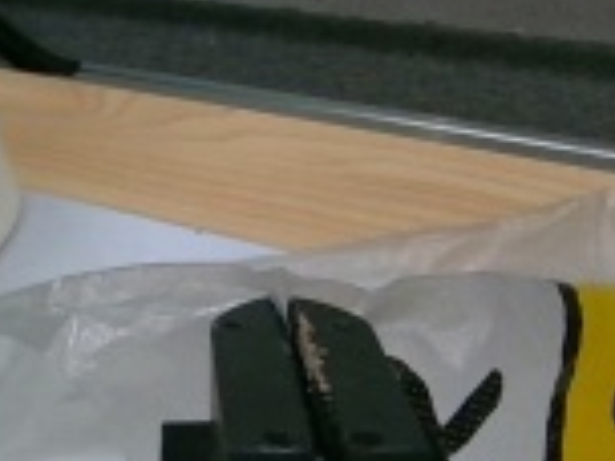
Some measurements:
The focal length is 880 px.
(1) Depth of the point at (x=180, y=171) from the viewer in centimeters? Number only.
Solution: 42.9
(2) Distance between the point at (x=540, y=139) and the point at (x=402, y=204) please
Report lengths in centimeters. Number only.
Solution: 90.4
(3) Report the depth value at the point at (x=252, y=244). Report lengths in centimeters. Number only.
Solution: 37.0
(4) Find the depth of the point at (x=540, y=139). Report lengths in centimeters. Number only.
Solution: 125.9
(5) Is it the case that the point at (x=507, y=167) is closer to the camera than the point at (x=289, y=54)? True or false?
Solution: True.
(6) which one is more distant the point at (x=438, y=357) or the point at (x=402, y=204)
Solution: point at (x=402, y=204)
